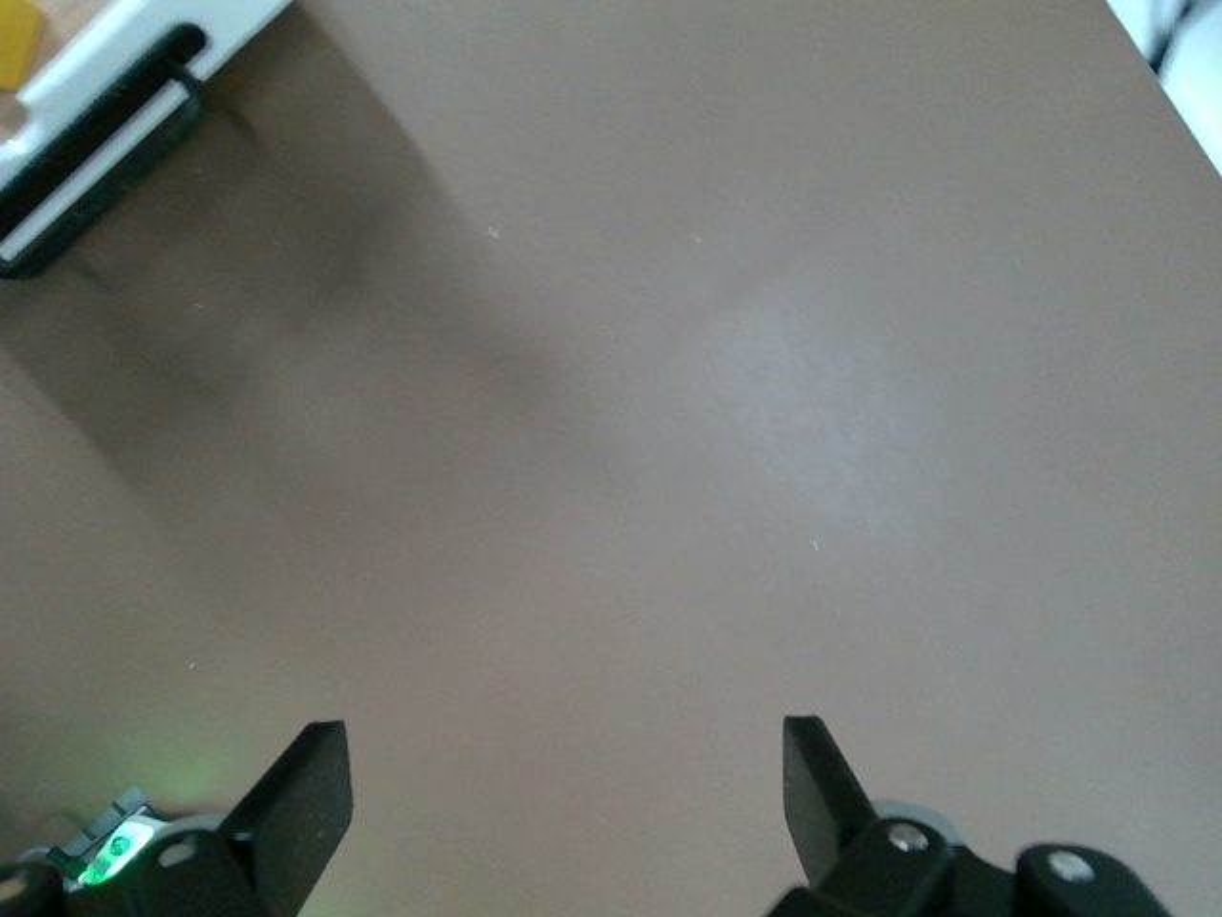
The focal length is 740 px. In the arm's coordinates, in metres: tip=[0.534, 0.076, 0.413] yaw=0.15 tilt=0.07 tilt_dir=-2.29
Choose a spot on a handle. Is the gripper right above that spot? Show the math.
Handle: at (163, 67)
Where the gripper would land: (624, 452)
Gap right in the image ≈ -0.242 m
Gap up in the image ≈ 0.234 m
Image right, in the arm's axes = (cos(yaw), sin(yaw)) = (cos(0.15), sin(0.15)) = (0.989, 0.149)
Image up, in the arm's axes = (-sin(yaw), cos(yaw)) = (-0.149, 0.989)
Move = gap right × image right + gap up × image up = -0.242 × (0.989, 0.149) + 0.234 × (-0.149, 0.989) = (-0.274, 0.195) m
Goal = tip + move = (0.534, 0.076) + (-0.274, 0.195) = (0.260, 0.271) m
Length of the move = √((-0.274)² + 0.195²) = 0.336 m
Lined up (within 0.02 m)? 0.336 ≥ 0.02, so no
